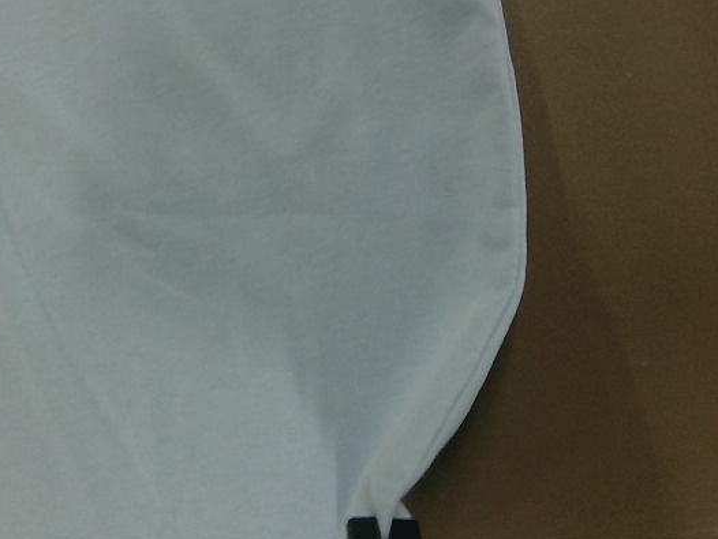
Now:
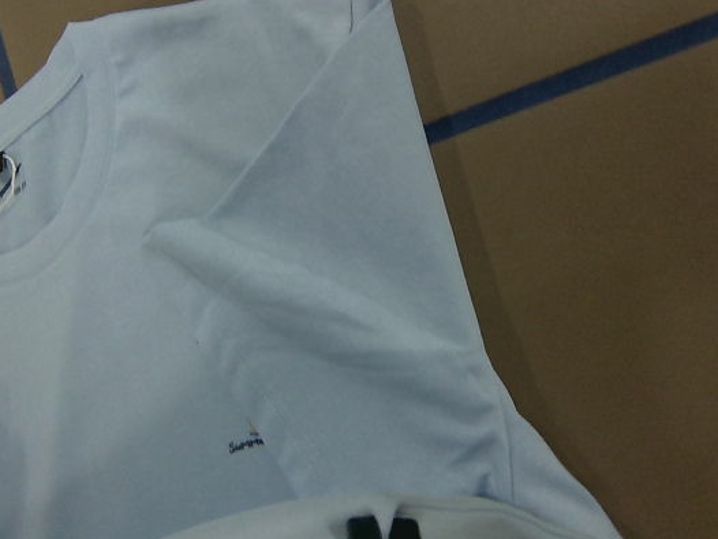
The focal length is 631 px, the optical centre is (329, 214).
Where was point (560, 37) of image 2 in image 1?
out of view
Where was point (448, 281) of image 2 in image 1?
out of view
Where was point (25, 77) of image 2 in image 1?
out of view
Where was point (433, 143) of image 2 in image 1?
out of view
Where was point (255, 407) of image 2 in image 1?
out of view
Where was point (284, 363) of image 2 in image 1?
out of view
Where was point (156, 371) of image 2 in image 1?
out of view
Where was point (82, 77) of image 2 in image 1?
out of view
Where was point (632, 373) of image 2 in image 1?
out of view
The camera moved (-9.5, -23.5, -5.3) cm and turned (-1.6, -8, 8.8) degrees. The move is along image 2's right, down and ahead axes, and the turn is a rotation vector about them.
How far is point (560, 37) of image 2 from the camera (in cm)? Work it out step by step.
In image 1: out of view, so can't triangulate
Depth by eye ≈ 27.4 cm
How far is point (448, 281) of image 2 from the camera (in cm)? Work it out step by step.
In image 1: out of view, so can't triangulate
Depth by eye ≈ 28.7 cm
